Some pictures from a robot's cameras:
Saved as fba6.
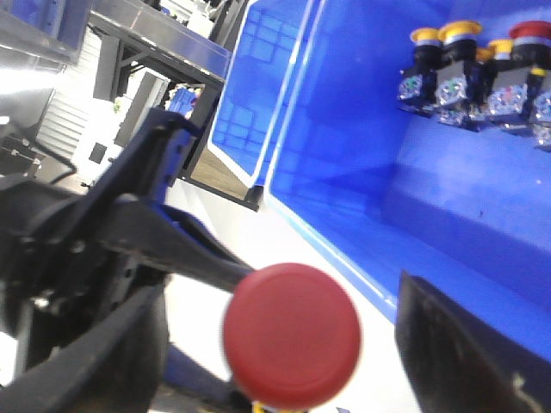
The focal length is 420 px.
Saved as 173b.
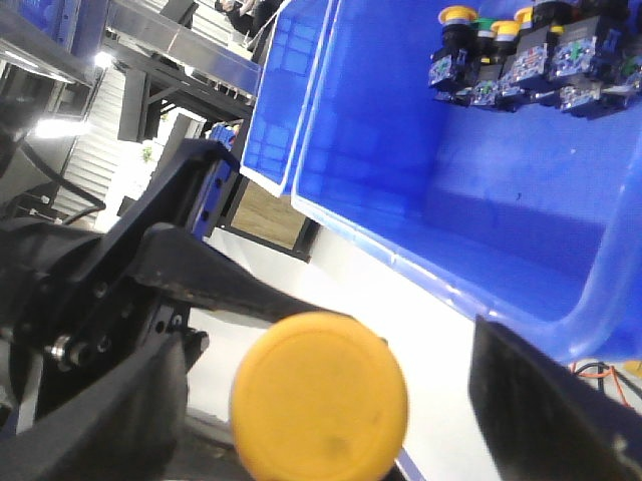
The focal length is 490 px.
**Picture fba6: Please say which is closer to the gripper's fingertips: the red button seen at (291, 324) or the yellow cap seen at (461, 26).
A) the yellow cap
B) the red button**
B

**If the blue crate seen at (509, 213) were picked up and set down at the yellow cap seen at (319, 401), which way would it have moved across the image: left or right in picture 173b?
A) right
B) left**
B

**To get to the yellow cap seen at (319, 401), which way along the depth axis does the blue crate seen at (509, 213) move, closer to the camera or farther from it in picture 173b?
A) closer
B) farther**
A

